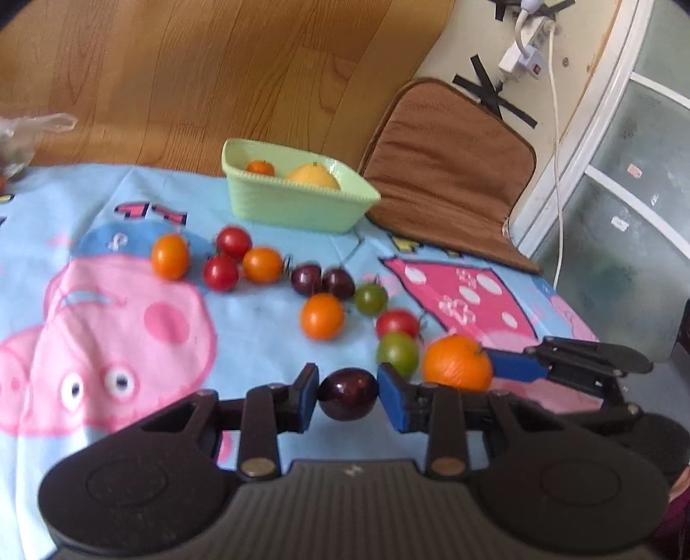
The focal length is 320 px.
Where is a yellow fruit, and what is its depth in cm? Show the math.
Location: (313, 175)
Opposite edges: (292, 171), (336, 178)
Apparent size = sqrt((336 - 292)^2 + (178 - 171)^2) = 45 px
Physical size: about 4.7 cm
Distance = focal length * physical size / apparent size = 320 * 4.7 / 45 = 33.4 cm
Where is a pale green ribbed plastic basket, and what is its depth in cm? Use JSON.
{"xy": [293, 207], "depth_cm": 30.2}
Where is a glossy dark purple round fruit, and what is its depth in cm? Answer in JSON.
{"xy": [348, 393], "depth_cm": 13.8}
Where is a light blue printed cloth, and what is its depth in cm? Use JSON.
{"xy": [258, 328], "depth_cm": 20.1}
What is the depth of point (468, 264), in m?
0.43
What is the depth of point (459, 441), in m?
0.07
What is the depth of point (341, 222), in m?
0.34
